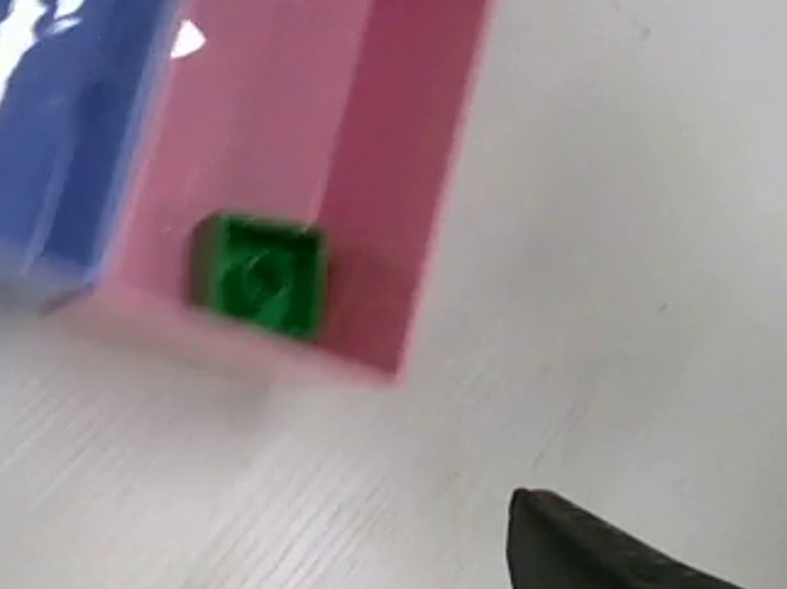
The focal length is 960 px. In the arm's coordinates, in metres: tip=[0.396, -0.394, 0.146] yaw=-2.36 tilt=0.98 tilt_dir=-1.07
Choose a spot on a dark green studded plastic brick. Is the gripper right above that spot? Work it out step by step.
Dark green studded plastic brick: at (257, 270)
Where the gripper would land: (64, 482)
Offset right in the image ~ 0.047 m
Offset up in the image ~ 0.057 m
Image right, in the arm's axes = (cos(yaw), sin(yaw)) = (cos(-2.36), sin(-2.36)) = (-0.710, -0.704)
Image up, in the arm's axes = (-sin(yaw), cos(yaw)) = (0.704, -0.710)
Move = offset right * image right + offset up * image up = 0.047 * (-0.710, -0.704) + 0.057 * (0.704, -0.710) = (0.007, -0.074) m
Goal = tip + move = (0.396, -0.394) + (0.007, -0.074) = (0.403, -0.468) m
Distance to move = sqrt(0.007**2 + (-0.074)**2) = 0.074 m
Lined up (within 0.02 m)? 0.074 >= 0.02, so no
